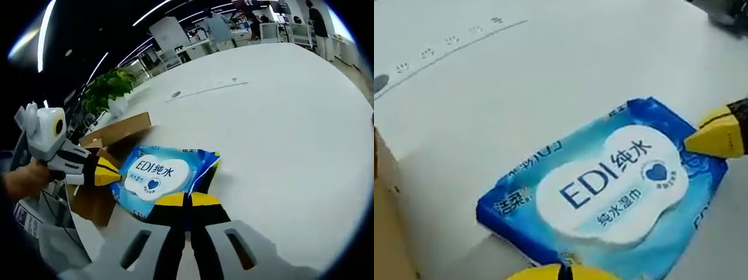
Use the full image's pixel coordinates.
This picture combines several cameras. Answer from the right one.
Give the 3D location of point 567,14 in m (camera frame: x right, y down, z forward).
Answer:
(0.009, -0.216, 0.380)

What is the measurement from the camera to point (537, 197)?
0.137m

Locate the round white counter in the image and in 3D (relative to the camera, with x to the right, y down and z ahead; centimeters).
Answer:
(533, 59), at (-3.5, -10.1, 29.5)

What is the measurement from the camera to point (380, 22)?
400 millimetres

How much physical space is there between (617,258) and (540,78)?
0.214 m

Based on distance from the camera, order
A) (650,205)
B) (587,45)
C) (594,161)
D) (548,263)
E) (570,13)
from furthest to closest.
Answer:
(570,13) > (587,45) > (594,161) > (650,205) > (548,263)

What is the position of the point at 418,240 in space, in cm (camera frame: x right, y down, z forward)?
(-11.6, 7.9, 16.1)

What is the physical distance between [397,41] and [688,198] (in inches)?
18.76

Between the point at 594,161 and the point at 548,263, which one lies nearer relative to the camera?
the point at 548,263

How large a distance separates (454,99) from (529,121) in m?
0.094

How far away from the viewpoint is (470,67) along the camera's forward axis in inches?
11.19

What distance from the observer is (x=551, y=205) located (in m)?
0.133

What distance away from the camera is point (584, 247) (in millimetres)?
119

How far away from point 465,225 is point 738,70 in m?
0.459

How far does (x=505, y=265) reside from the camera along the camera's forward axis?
156 millimetres

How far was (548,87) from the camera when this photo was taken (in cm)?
26.4

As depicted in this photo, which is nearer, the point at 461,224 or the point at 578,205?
the point at 578,205

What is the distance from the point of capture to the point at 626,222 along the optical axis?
13.4 cm
